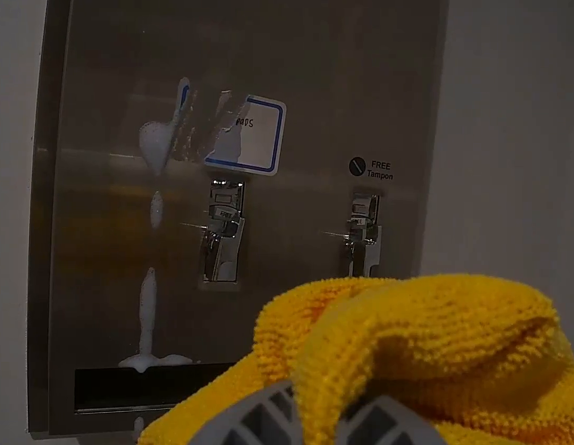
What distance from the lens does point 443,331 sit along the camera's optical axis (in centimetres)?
9.2

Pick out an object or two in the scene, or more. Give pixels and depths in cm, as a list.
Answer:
- blue-edged label (252, 135): 40.6 cm

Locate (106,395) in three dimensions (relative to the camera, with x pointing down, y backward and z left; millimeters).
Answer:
(131, -384, 139)

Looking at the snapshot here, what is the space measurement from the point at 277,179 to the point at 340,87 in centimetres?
9.6

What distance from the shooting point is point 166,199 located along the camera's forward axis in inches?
15.22

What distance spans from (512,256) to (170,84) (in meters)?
0.445

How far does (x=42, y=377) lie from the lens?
0.375 metres

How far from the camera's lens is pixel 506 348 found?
0.100 m

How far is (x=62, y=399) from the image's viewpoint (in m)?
0.373

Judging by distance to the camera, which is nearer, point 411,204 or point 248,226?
point 248,226

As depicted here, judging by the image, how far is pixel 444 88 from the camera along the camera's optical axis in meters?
0.539

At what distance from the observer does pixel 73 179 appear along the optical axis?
36.3 cm

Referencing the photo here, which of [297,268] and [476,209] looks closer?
[297,268]

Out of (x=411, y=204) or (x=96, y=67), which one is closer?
(x=96, y=67)

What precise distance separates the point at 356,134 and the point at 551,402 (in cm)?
35.0

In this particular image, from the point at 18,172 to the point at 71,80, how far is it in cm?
8.7

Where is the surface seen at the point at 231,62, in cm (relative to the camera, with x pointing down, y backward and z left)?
(-12.3, -39.5, 4.3)

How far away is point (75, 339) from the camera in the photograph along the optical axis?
0.373 m
